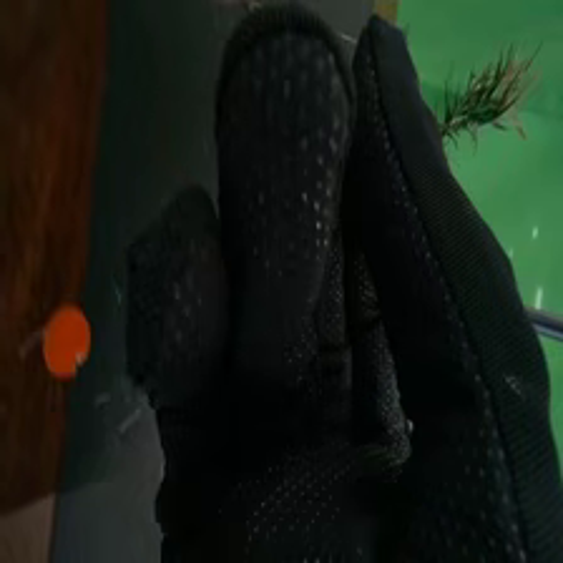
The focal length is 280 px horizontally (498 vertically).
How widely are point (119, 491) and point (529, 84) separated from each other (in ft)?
4.79

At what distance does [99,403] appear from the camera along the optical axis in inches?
4.13

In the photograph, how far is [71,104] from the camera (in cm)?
8.5

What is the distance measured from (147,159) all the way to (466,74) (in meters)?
1.39

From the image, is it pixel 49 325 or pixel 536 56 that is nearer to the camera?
pixel 49 325

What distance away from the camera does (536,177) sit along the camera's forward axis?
1.05 metres

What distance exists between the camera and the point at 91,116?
0.09 m

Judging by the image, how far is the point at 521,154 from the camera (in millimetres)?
1070

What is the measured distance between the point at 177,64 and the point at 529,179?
135.4 centimetres

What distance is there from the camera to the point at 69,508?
3.97 inches

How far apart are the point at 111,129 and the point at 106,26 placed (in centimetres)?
1.8

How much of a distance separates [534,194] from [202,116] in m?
1.34

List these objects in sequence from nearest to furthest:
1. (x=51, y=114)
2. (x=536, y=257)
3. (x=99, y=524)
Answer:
(x=51, y=114) < (x=99, y=524) < (x=536, y=257)

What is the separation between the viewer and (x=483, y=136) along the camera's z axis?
112.0 centimetres

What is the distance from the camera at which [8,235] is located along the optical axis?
77mm

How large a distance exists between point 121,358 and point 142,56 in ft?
0.21

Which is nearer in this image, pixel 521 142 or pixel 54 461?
pixel 54 461

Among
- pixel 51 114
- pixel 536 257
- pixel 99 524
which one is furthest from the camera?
pixel 536 257

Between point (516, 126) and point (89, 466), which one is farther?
point (516, 126)

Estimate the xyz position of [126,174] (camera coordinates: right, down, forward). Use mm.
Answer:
(-58, -22, 103)

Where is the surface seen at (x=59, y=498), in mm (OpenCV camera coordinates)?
(-78, 43, 97)

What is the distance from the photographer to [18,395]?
84 millimetres

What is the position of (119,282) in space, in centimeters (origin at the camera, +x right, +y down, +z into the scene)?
(-6.2, 0.1, 10.6)
